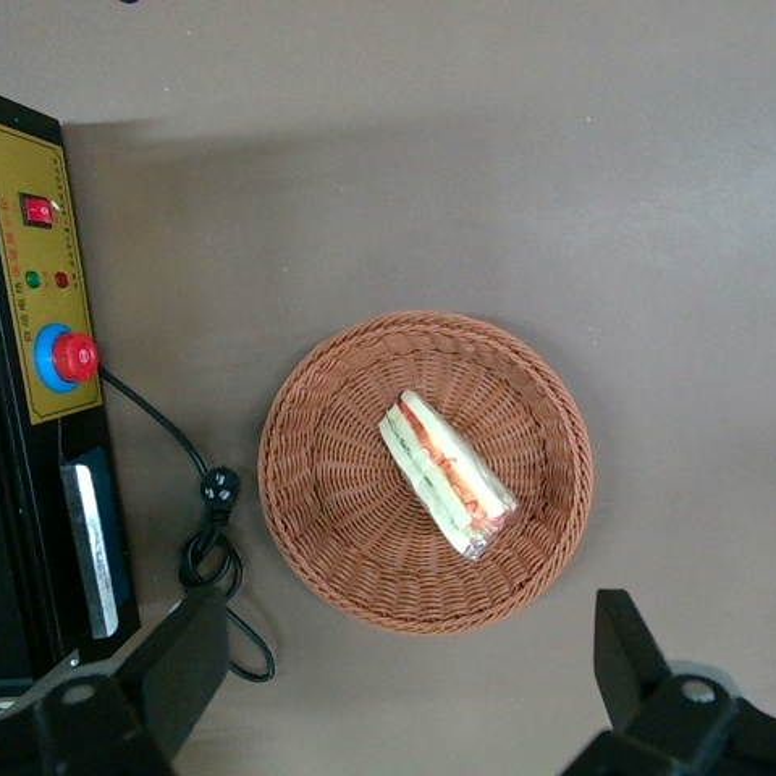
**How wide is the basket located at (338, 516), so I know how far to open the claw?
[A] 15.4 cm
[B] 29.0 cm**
B

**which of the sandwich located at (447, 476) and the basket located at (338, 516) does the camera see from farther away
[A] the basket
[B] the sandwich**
A

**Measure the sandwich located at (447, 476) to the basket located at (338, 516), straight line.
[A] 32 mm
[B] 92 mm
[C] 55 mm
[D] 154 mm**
D

